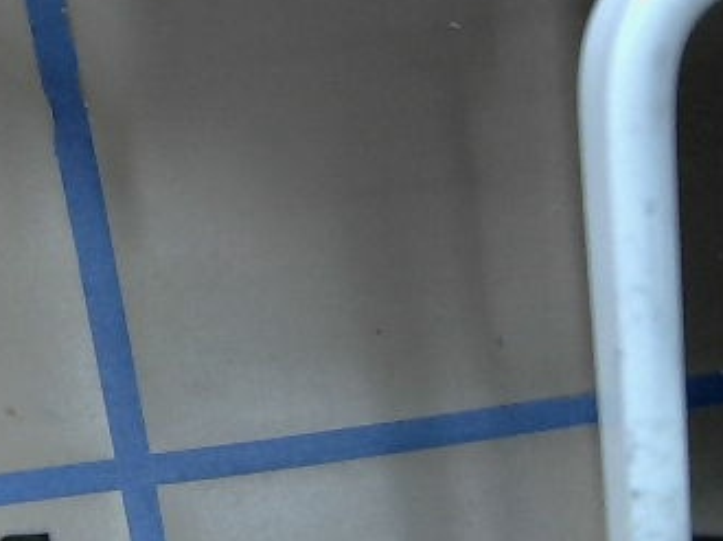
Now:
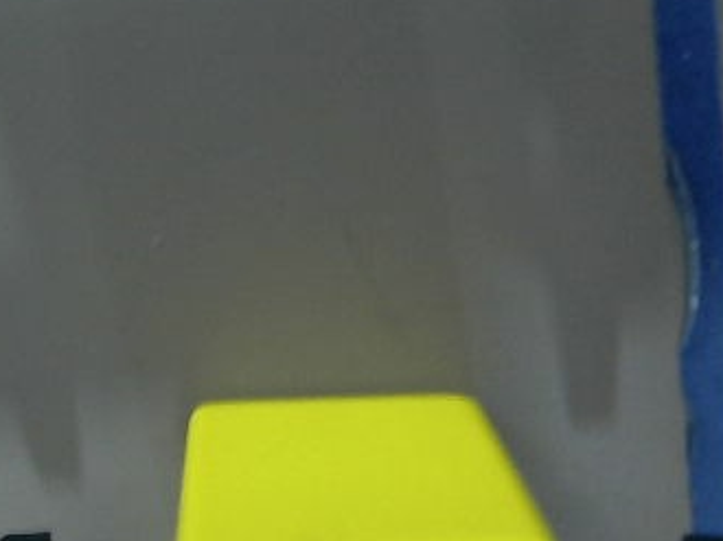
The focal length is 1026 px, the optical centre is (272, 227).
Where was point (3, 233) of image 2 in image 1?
out of view
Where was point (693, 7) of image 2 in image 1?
out of view
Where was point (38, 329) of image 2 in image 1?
out of view
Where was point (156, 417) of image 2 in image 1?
out of view
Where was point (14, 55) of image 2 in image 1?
out of view
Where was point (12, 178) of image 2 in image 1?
out of view
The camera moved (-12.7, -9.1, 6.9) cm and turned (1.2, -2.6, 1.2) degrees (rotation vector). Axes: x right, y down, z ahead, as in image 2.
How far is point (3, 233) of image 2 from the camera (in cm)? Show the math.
Same point in image 1: out of view, so can't triangulate
Depth by eye ≈ 17.9 cm
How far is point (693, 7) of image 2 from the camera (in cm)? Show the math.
Same point in image 1: out of view, so can't triangulate
Depth by eye ≈ 17.0 cm
